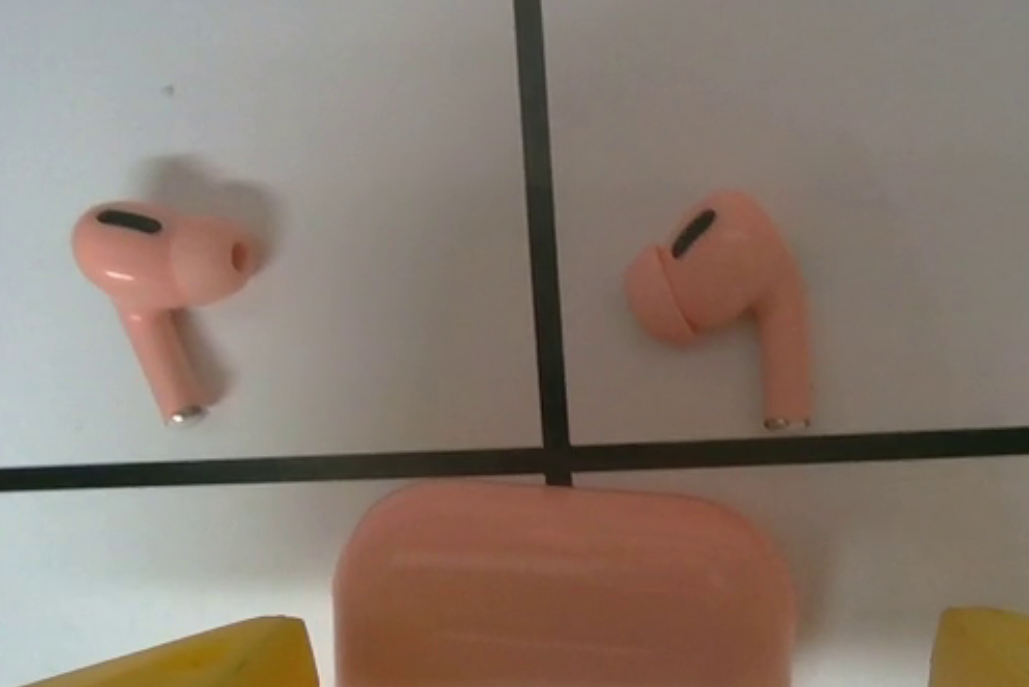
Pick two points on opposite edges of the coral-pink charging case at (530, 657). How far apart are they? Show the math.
Physical size ~ 5.8 cm
Opposite edges: (334, 642), (789, 679)
Apparent size = sqrt((789 - 334)**2 + (679 - 642)**2) = 457 px
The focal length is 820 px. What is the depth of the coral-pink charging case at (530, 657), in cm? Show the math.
Depth = focal length * physical size / apparent size = 820 * 5.8 / 457 = 10.4 cm
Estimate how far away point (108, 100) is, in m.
0.122
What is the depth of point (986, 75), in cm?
10.7
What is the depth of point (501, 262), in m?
0.117
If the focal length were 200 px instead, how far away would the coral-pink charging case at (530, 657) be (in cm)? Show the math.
Depth = focal length * physical size / apparent size = 200 * 5.8 / 457 = 2.5 cm
